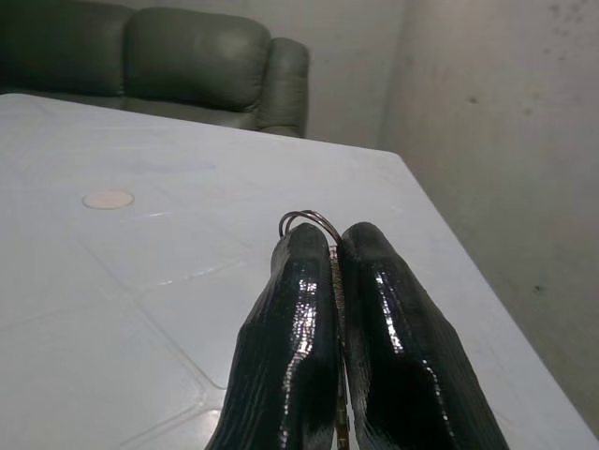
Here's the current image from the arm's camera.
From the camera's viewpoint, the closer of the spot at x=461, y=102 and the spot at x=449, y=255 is the spot at x=449, y=255.
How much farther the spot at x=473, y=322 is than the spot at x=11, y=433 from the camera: 0.117 metres.
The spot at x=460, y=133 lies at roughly 0.808 metres from the camera.
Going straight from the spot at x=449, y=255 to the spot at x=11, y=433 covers 0.357 metres.
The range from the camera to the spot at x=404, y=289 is 0.068 metres.
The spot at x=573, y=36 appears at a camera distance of 0.529 metres.
